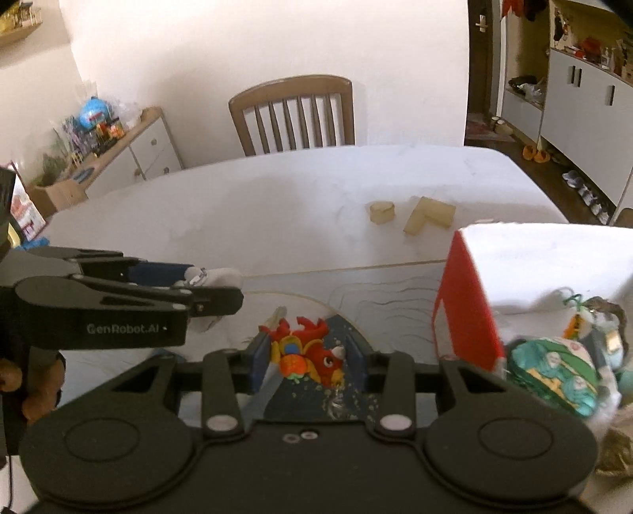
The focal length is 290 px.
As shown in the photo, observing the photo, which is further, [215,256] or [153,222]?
[153,222]

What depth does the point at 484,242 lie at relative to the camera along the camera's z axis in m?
0.18

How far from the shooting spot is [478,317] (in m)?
0.14

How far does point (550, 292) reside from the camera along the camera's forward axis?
0.20m

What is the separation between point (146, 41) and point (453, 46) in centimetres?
118.8

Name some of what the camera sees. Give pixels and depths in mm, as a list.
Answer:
- red-and-white box (467,308): 159 mm
- wooden chair (293,87): 904 mm
- small red dragon toy (308,356): 141 mm
- white table (198,221): 407 mm

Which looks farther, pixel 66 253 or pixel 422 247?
pixel 422 247

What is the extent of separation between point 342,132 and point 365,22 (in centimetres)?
45.9

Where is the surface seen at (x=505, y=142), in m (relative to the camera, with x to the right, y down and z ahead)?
(1.666, -1.088, 1.961)

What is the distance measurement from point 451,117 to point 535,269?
1.14 meters

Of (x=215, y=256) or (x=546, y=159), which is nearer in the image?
(x=215, y=256)

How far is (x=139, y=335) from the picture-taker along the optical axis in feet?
0.35

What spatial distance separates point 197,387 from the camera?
0.283 feet

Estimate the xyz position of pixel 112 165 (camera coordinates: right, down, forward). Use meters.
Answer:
(-0.609, -0.315, 0.707)

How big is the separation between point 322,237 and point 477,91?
9.569ft

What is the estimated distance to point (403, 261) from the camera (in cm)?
30.2

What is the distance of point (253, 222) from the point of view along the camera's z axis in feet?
1.26

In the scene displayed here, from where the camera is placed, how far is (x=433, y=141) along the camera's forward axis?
112.6cm
